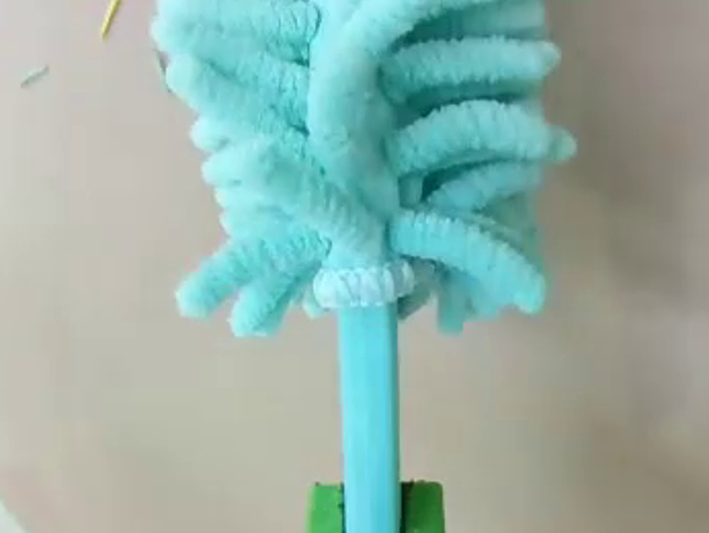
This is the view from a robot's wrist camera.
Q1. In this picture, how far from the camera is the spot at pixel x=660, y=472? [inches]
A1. I'd estimate 9.0 in.

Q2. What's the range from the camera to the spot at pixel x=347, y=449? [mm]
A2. Roughly 120 mm.

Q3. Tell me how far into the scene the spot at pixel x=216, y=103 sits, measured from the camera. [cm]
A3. 10.6 cm.

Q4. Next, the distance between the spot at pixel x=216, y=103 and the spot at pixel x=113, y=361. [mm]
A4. Just about 301 mm.

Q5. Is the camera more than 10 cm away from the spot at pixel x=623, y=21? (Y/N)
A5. Y

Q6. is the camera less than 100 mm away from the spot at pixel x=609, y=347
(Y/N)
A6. N

